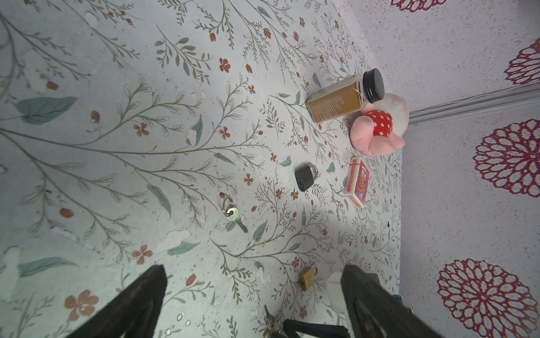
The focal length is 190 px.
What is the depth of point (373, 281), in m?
0.076
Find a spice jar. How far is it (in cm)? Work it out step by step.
Location: (344, 97)
Edges: (339, 81), (353, 112)
Size in the image = √((353 − 339)² + (112 − 81)²) = 34 px
Real size ≈ 5.2 cm
Distance = focal length × real size ÷ size in the image = 190 × 5.2 ÷ 34 = 29.1 cm
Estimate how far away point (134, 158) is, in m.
0.167
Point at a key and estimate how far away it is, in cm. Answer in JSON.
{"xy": [233, 213], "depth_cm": 22.3}
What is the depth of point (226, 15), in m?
0.241
